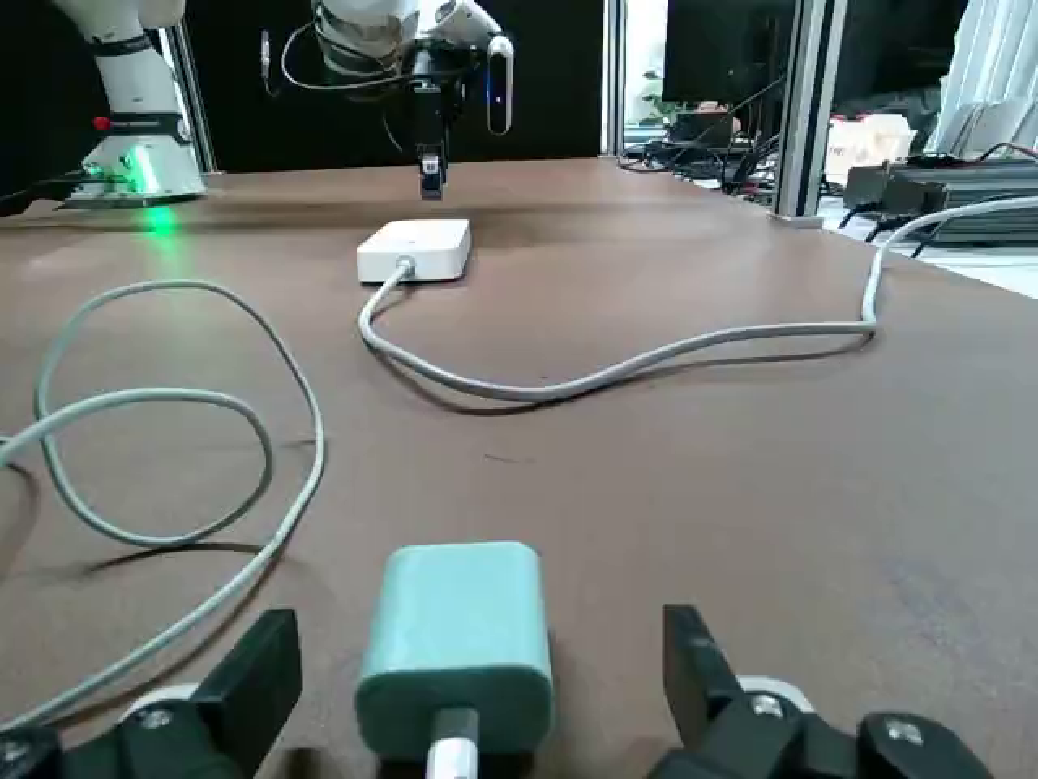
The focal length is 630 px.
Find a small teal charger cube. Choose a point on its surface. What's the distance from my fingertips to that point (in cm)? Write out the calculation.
Where the fingertips would meet: at (486, 612), depth ≈ 15.6 cm
Small teal charger cube: at (454, 638), depth ≈ 13.6 cm
Forward = object depth - fingertip depth = 13.6 - 15.6 = -2.0 cm
Right of the fingertips ≈ -0.6 cm
Down from the fingertips ≈ -0.1 cm
Straight-line distance = √(forward² + right² + down²) = √((-2.0)² + (-0.6)² + (-0.1)²) = 2.1 cm
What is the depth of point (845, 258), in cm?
56.9
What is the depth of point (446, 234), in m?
0.582
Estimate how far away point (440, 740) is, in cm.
12.5
